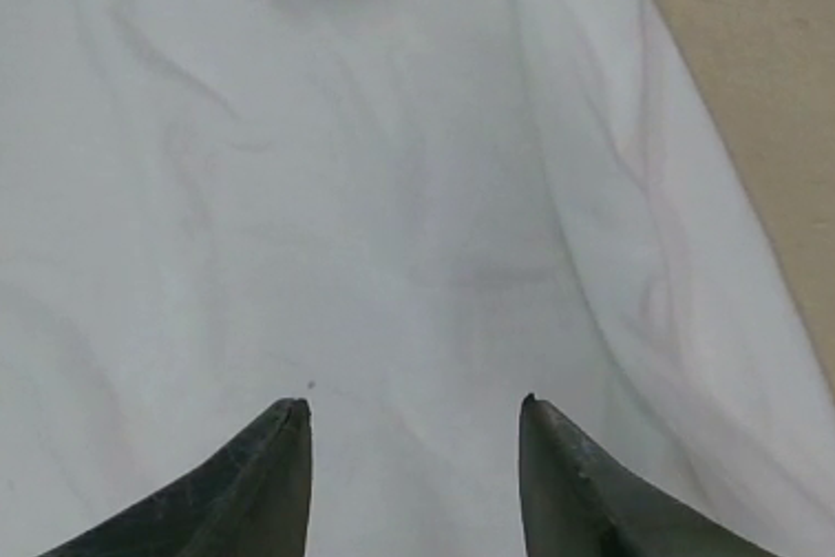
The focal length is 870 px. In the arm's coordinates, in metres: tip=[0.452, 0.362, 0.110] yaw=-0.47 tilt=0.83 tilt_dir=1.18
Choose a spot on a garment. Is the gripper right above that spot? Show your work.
Garment: pixel (146, 102)
Where the gripper would land: (443, 363)
Error right in the picture ≈ -0.082 m
Error up in the picture ≈ 0.071 m
Picture right, in the arm's axes = (cos(yaw), sin(yaw)) = (cos(-0.47), sin(-0.47)) = (0.892, -0.453)
Picture up, in the arm's axes = (-sin(yaw), cos(yaw)) = (0.453, 0.892)
Move = error right × picture right + error up × picture up = -0.082 × (0.892, -0.453) + 0.071 × (0.453, 0.892) = (-0.041, 0.100) m
Goal = tip + move = (0.452, 0.362) + (-0.041, 0.100) = (0.411, 0.462) m
Distance to move = √((-0.041)² + 0.100²) = 0.108 m
Lined up (within 0.02 m)? 0.108 ≥ 0.02, so no
